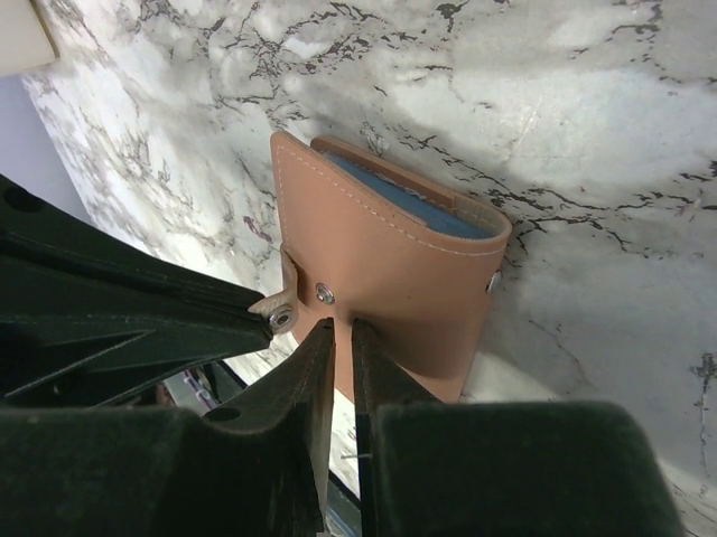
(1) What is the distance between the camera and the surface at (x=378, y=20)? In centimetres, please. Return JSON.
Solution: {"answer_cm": 11.0}
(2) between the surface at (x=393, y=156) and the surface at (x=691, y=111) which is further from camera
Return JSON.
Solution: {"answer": "surface at (x=393, y=156)"}
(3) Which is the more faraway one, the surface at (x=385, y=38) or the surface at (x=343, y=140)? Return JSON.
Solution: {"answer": "surface at (x=343, y=140)"}
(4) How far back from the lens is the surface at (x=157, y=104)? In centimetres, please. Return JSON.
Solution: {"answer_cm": 24.3}
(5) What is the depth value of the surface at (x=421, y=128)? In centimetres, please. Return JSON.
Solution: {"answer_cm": 11.6}
